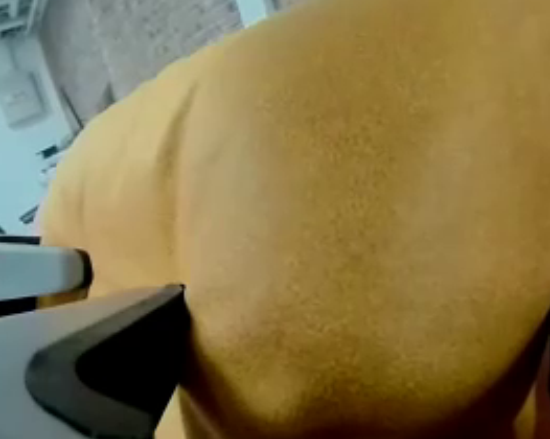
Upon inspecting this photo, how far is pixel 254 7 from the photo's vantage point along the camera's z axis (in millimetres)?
371

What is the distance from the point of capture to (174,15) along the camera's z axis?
4.741 feet

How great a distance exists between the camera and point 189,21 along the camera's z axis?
4.590 feet

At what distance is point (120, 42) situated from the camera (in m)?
1.955

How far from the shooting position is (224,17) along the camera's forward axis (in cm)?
123.8

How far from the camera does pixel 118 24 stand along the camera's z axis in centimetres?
185.9
